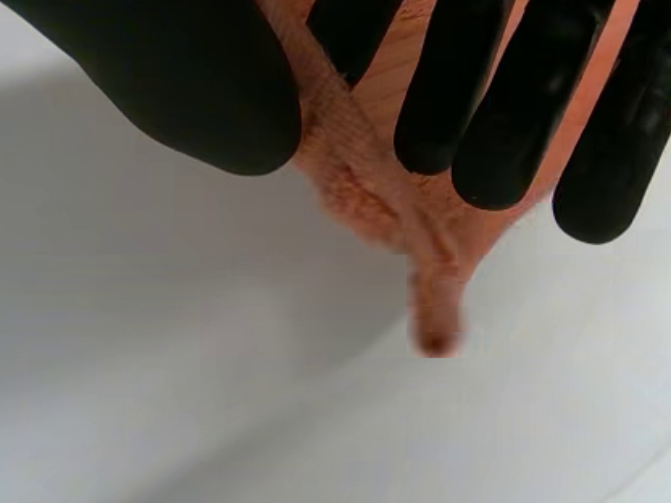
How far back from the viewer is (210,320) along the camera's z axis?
0.663 feet

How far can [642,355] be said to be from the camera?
0.844 feet

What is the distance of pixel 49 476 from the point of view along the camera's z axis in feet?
0.609

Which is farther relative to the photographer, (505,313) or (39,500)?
(505,313)

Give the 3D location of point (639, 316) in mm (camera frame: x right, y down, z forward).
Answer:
(128, 28, 258)

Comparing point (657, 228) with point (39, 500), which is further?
point (657, 228)

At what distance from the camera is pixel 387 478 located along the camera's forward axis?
21.8cm

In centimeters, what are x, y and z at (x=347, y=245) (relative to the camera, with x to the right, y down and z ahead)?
(0.5, -0.2, 21.8)

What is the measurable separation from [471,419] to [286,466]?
0.227ft

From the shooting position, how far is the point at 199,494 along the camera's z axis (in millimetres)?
198

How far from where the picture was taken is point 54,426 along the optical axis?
0.187 meters

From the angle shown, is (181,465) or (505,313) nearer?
(181,465)

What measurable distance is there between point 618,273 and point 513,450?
85 mm

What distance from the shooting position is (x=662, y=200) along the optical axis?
0.268 m

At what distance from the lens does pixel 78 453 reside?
188 mm

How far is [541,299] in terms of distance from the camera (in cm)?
24.3

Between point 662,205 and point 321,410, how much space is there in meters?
0.175

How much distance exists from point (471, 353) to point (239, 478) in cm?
9.1

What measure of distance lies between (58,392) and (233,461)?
0.054 metres

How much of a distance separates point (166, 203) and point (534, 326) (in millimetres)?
142

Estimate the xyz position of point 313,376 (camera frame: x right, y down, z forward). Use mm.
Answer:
(-7, 41, 212)
